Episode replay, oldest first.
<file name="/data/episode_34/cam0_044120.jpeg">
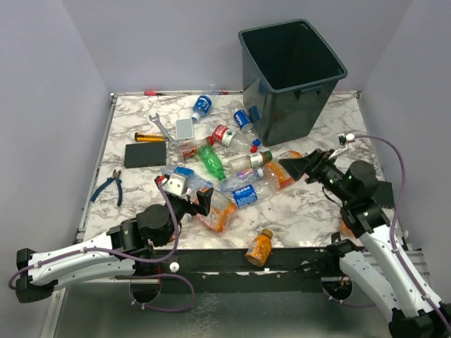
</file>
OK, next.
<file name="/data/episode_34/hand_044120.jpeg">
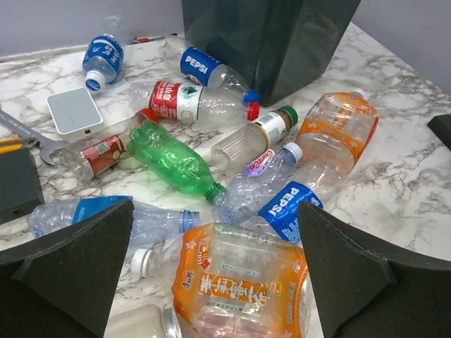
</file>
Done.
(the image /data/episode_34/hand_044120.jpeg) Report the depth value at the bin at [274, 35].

41.4 cm

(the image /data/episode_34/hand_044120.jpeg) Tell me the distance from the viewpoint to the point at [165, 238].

35.0 cm

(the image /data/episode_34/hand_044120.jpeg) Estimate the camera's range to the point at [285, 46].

42.7 cm

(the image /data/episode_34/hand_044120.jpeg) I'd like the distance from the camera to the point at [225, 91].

49.0 cm

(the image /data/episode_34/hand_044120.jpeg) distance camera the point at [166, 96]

45.9 cm

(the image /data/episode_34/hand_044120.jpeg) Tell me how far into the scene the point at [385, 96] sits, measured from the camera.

60.7 cm

